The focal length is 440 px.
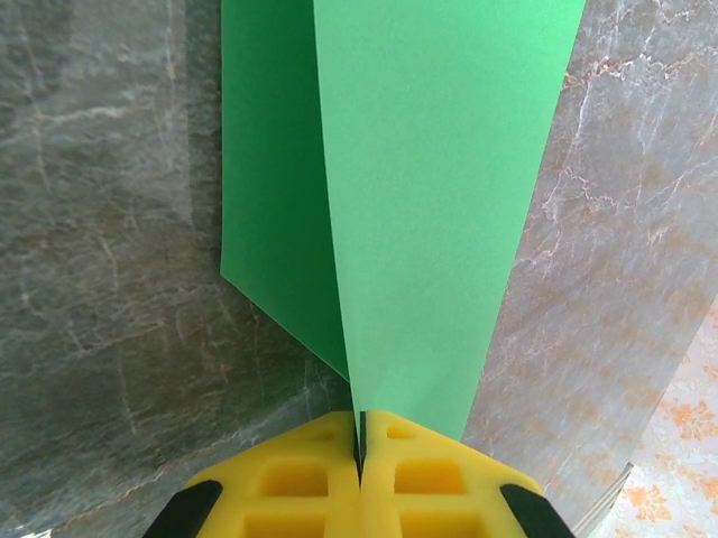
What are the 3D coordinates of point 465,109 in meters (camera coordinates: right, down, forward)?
(0.024, -0.035, 0.096)

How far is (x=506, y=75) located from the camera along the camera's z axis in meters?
0.101

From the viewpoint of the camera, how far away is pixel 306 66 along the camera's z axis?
6.9 centimetres

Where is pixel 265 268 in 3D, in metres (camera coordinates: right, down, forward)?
(-0.016, 0.000, 0.079)

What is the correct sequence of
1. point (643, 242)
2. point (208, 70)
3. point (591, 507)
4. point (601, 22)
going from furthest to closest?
point (591, 507) > point (643, 242) > point (601, 22) > point (208, 70)

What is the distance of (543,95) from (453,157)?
0.037m

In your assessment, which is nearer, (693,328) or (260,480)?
(260,480)

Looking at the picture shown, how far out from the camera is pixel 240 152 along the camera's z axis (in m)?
0.069

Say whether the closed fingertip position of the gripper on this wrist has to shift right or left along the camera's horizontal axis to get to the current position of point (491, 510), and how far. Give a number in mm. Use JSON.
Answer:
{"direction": "right", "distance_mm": 17}

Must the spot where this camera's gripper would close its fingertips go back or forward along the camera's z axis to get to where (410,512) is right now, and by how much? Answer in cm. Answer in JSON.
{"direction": "back", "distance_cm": 3.6}

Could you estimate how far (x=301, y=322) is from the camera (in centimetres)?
8.9

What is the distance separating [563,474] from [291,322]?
0.337m

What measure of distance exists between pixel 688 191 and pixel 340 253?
0.256 m

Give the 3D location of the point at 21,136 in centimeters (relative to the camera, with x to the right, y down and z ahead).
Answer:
(-4.0, -1.6, 5.2)

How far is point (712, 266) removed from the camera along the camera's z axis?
1.324 feet

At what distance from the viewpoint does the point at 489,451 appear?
0.671 ft

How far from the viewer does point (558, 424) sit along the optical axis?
26.5 cm

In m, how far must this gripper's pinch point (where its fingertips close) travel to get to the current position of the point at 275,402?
0.020

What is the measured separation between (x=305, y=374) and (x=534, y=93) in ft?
0.295

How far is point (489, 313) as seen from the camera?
0.449 ft

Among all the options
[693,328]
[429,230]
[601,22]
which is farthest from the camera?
[693,328]

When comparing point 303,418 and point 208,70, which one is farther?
point 303,418

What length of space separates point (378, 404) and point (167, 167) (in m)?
0.078

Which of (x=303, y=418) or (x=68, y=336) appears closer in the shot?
(x=68, y=336)

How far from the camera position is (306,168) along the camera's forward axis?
0.249 ft

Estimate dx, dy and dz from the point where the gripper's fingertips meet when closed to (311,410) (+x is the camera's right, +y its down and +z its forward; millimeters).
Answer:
(-12, 0, 15)

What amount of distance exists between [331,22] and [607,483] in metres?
0.628
